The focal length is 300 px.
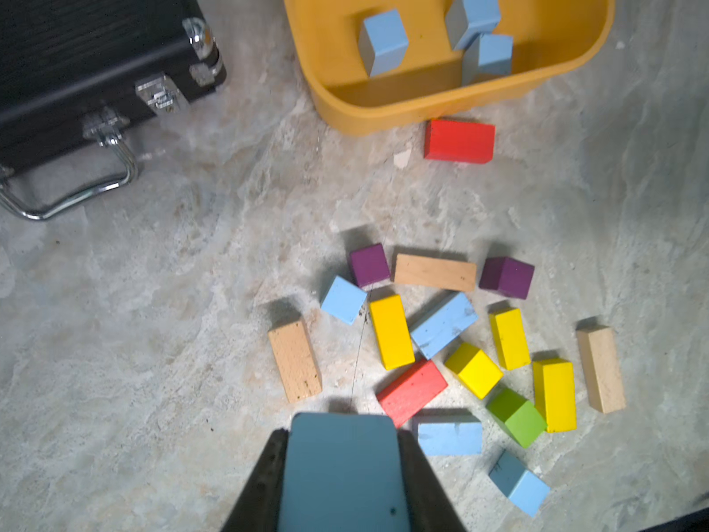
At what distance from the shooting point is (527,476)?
0.888 ft

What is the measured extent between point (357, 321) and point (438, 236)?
108 mm

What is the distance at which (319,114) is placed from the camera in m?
0.272

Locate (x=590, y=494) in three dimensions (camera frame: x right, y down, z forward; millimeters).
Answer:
(237, 216, 310)

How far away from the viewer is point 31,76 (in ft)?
0.616

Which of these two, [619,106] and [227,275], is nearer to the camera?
[227,275]

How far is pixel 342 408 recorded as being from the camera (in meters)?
0.278

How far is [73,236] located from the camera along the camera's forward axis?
0.809 ft

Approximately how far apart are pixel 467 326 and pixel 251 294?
20.0 centimetres

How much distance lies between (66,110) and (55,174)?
8.0 centimetres

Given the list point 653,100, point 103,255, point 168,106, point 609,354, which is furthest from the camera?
point 653,100

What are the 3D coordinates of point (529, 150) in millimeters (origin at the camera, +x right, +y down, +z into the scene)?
(169, -104, 302)

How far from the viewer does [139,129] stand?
0.253 metres

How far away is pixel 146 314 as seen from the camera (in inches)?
10.04

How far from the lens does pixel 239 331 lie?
26.6cm

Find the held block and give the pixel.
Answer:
(341, 475)

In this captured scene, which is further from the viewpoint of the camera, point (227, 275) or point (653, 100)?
point (653, 100)

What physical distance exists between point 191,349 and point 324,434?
223 millimetres
